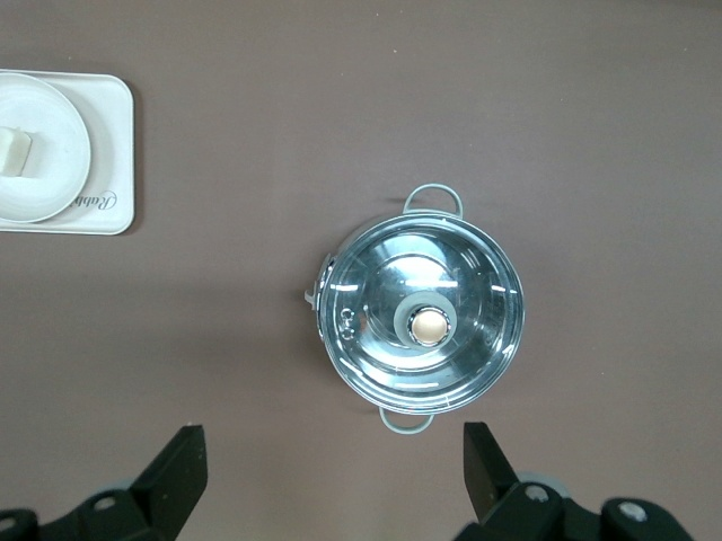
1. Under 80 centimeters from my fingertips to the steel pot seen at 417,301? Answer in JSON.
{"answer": true}
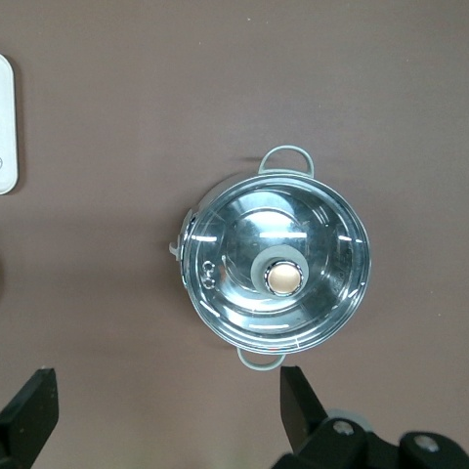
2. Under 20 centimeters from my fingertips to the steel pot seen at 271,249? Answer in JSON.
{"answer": false}
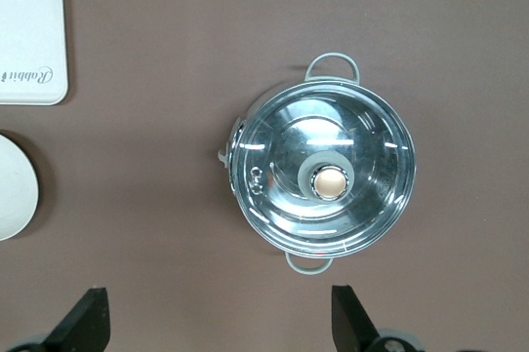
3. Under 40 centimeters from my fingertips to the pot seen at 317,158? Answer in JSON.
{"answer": true}
